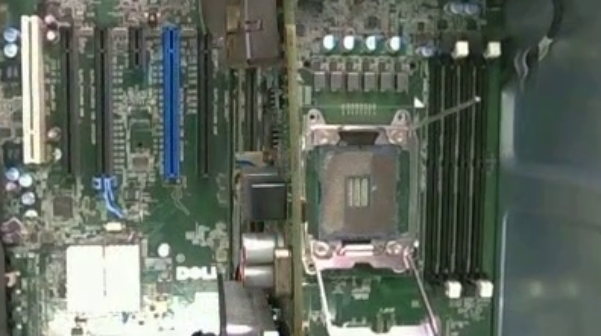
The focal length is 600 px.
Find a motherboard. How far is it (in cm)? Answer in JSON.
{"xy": [104, 276], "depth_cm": 36.4}
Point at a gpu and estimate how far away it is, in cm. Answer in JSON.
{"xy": [263, 260], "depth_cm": 13.4}
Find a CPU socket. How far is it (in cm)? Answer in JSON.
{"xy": [362, 183], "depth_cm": 37.4}
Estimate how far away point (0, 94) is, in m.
0.357
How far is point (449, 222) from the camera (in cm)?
37.7
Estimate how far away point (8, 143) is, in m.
0.358
